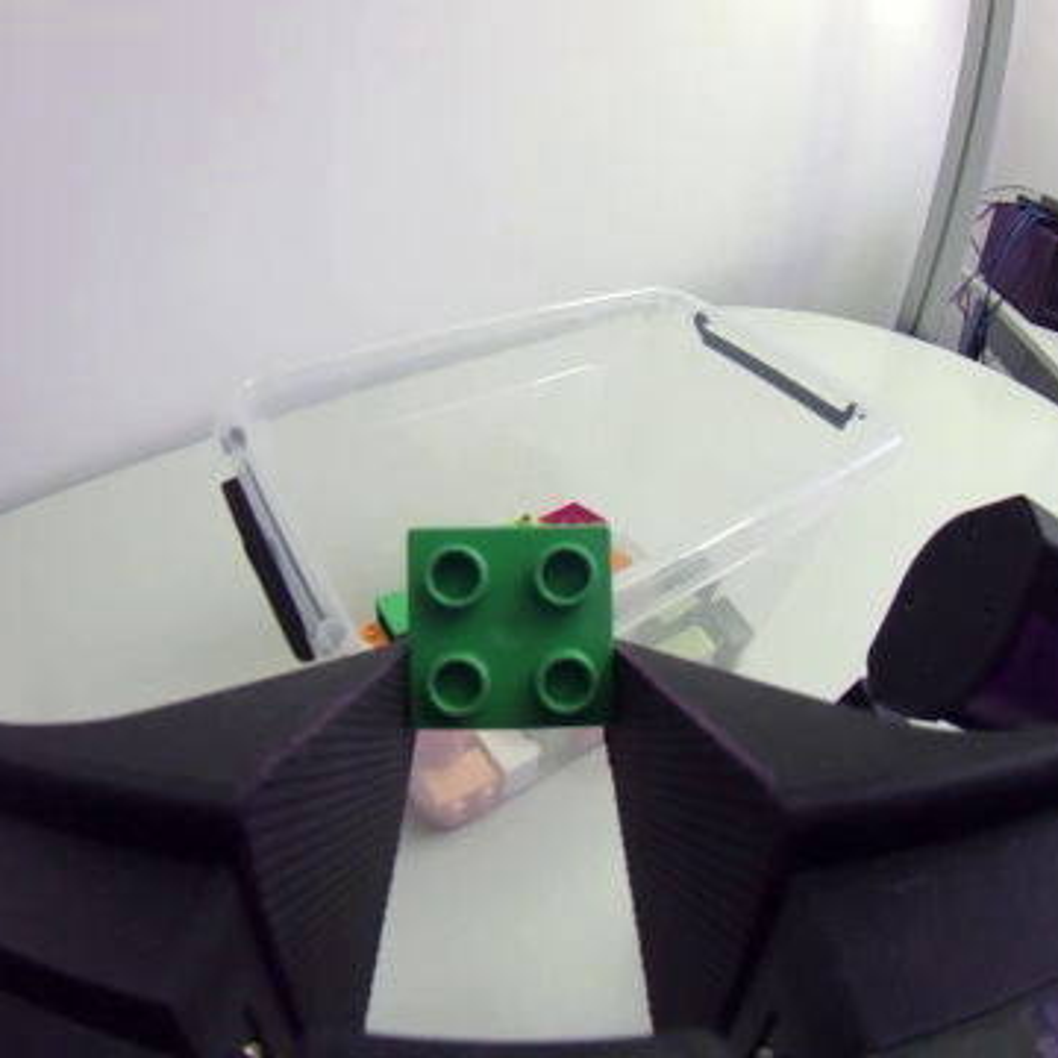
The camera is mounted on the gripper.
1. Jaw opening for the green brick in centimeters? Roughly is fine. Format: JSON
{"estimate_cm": 3}
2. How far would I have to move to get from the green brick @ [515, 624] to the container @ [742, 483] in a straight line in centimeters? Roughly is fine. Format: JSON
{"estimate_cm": 32}
